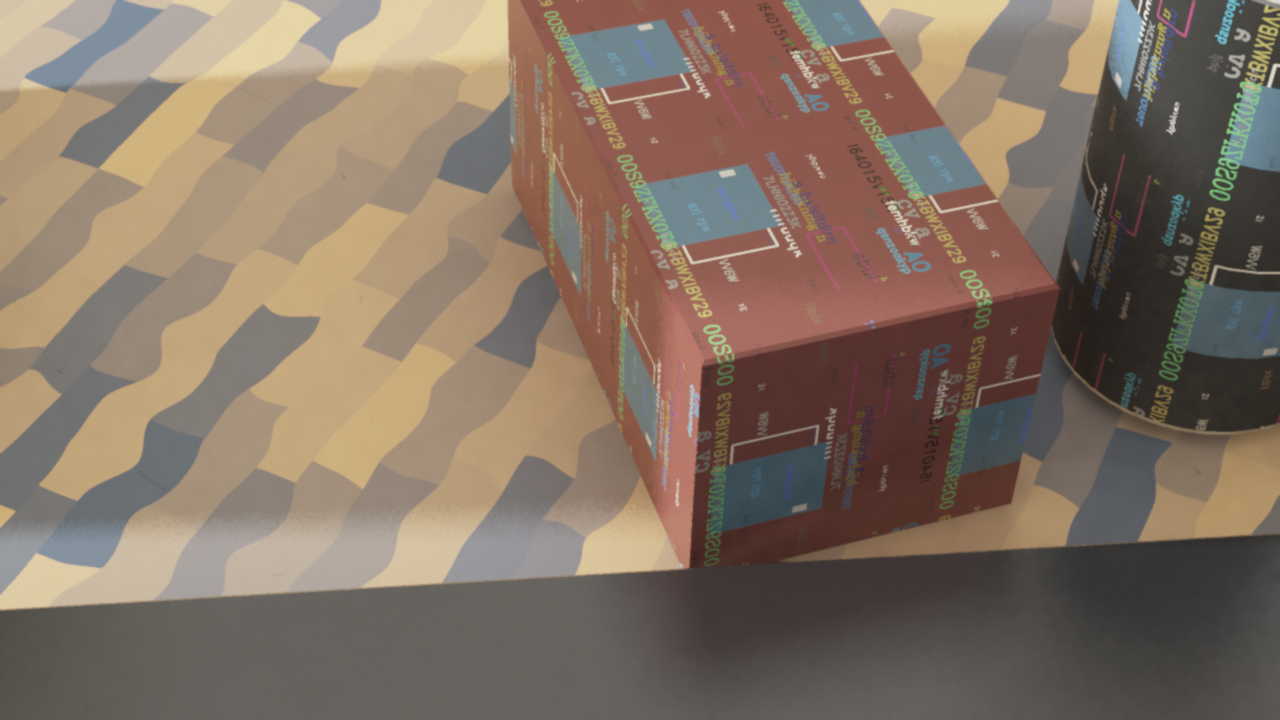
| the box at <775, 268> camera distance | 40.9 centimeters |
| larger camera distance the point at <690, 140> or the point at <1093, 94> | the point at <1093, 94> |
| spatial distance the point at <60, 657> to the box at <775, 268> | 15.9 centimeters |
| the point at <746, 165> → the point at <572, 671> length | 11.1 centimeters |
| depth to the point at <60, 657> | 40.4 centimeters |
